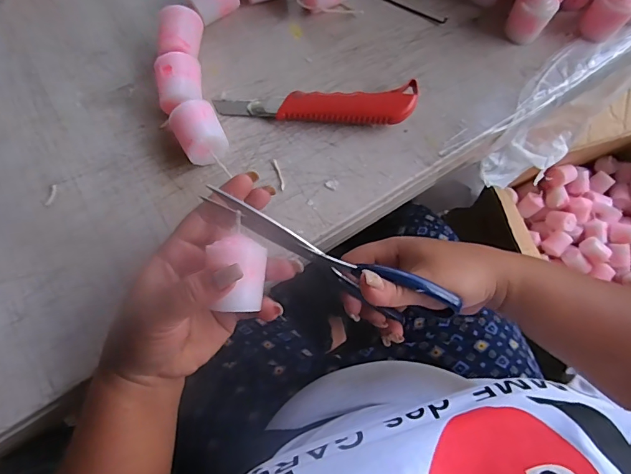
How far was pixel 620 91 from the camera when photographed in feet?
1.836

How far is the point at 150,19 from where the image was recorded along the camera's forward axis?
40.5 cm

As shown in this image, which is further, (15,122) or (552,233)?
(552,233)

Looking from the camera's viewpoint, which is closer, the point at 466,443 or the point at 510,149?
the point at 466,443

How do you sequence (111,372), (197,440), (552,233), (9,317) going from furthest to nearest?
(552,233)
(197,440)
(9,317)
(111,372)

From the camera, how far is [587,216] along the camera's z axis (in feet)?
2.607

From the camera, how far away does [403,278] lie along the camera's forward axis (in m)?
0.269

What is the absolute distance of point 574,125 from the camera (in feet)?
2.018

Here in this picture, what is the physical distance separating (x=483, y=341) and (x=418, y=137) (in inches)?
8.35

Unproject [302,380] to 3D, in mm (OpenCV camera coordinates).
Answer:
(-13, 140, 412)

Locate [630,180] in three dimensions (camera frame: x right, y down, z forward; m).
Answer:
(0.612, -0.111, 0.819)

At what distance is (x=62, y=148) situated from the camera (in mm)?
356

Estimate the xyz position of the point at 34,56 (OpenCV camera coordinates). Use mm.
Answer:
(-265, -171, 389)

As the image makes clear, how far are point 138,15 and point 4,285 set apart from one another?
0.912ft

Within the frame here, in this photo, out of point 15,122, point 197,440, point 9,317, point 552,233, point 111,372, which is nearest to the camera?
point 111,372

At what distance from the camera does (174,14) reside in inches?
14.35

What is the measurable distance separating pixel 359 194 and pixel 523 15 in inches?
9.17

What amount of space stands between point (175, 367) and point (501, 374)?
1.015 ft

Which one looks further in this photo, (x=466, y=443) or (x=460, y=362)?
(x=460, y=362)

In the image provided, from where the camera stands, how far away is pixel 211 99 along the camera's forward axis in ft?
1.230

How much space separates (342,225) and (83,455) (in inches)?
9.37

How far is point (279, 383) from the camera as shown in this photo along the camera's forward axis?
414 mm

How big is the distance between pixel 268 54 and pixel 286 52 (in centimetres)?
1.7
